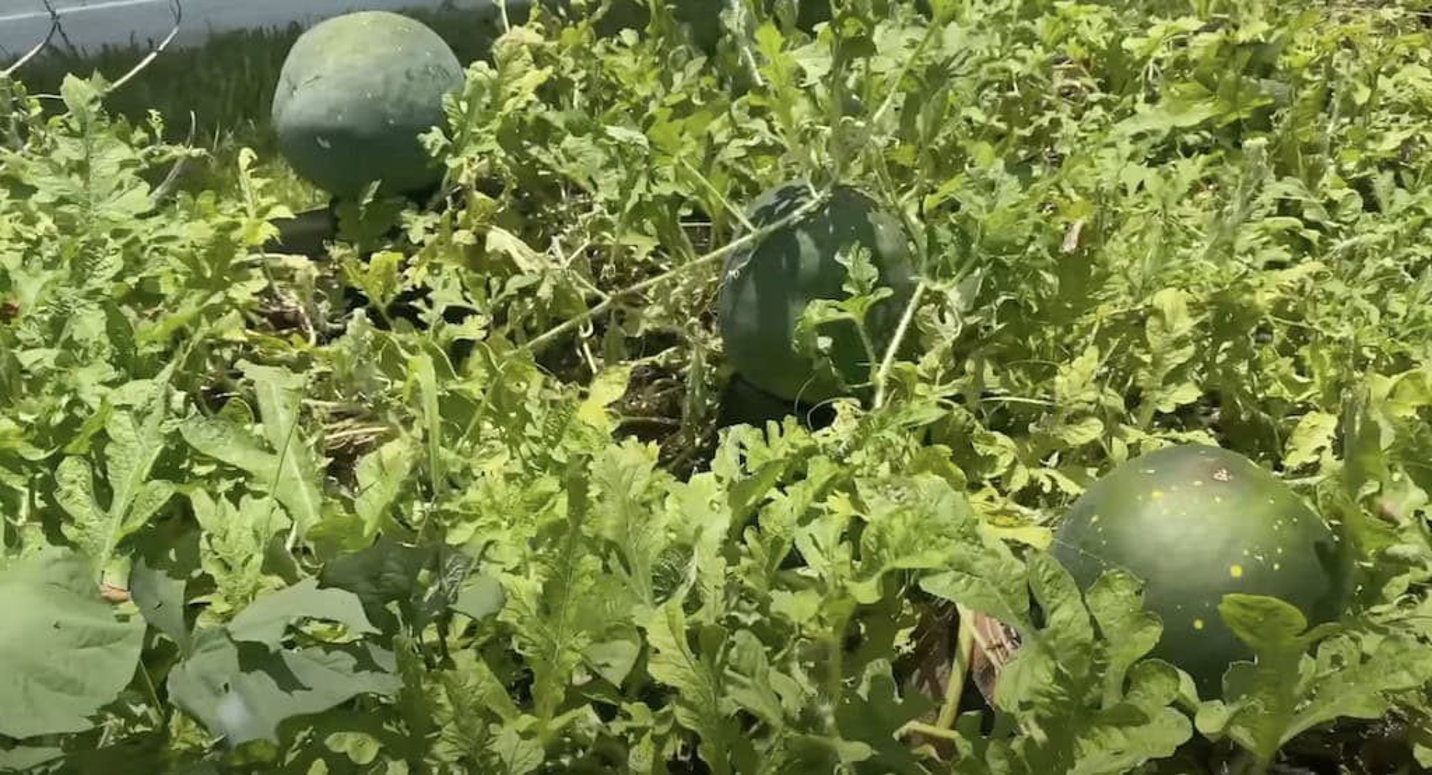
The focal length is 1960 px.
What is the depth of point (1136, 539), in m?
1.54
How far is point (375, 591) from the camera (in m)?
1.34
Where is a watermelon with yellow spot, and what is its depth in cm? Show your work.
Location: (1203, 547)
Edges: (1069, 514), (1347, 588)
Size in the image = sqrt((1347 - 1069)**2 + (588 - 514)**2) = 288 px
Actual size ~ 22.5 cm
Distance = focal length * actual size / size in the image = 1960 * 22.5 / 288 = 153.1 cm
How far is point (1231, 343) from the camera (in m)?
1.89
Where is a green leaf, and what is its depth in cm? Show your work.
Location: (271, 683)
Edges: (171, 693), (397, 677)
Size in the image = sqrt((397 - 171)**2 + (693 - 677)**2) = 227 px
Actual size ~ 15.0 cm
Distance = focal length * actual size / size in the image = 1960 * 15.0 / 227 = 129.5 cm
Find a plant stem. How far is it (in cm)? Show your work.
Location: (671, 276)
Edges: (515, 353), (827, 195)
Size in the image = sqrt((827 - 515)**2 + (353 - 195)**2) = 350 px
Actual size ~ 35.7 cm
Distance = focal length * actual size / size in the image = 1960 * 35.7 / 350 = 199.9 cm
